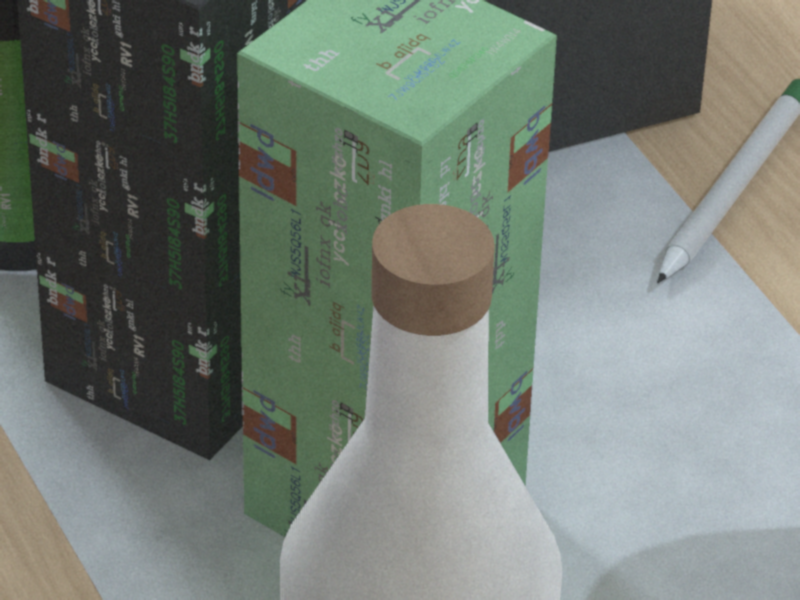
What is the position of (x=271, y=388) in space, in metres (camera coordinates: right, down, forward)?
(-0.043, 0.030, 1.091)

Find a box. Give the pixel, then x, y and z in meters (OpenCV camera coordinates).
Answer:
[352,160], at (-0.015, -0.043, 0.999)

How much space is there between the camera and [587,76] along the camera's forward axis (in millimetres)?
1276

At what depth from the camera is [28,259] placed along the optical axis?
4.044ft

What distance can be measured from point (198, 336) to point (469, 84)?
176mm

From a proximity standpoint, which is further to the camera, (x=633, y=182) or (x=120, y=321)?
(x=633, y=182)

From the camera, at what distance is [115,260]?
1.125m

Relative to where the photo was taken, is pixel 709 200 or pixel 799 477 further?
pixel 709 200

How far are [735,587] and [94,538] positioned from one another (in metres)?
0.223

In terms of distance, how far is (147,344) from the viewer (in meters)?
1.143

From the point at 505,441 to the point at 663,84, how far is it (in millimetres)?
233

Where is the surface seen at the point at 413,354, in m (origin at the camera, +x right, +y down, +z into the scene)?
(0.003, 0.013, 0.803)

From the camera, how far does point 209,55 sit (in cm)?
104.4

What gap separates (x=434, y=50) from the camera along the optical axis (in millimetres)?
1007

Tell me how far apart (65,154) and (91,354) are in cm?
9.0

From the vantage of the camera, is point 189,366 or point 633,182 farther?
point 633,182

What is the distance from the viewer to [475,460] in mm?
833

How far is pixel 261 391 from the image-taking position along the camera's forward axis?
1096 mm
